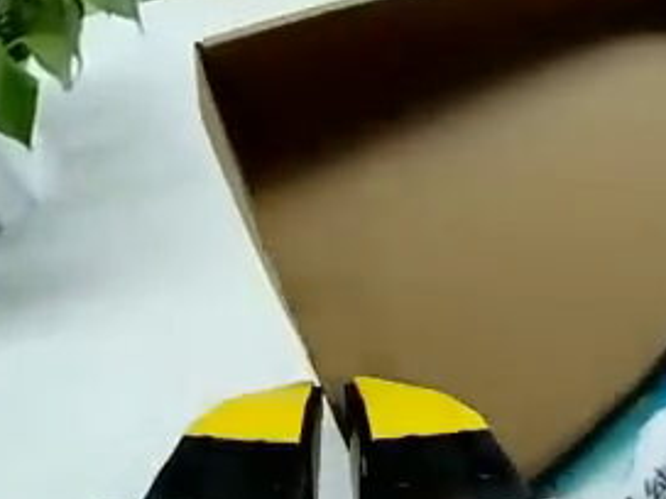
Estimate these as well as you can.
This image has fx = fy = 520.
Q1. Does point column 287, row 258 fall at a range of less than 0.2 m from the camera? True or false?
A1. True

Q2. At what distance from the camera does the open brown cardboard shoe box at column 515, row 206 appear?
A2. 0.181 m

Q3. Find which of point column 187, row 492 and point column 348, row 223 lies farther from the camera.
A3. Point column 348, row 223

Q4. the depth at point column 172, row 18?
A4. 0.725 m

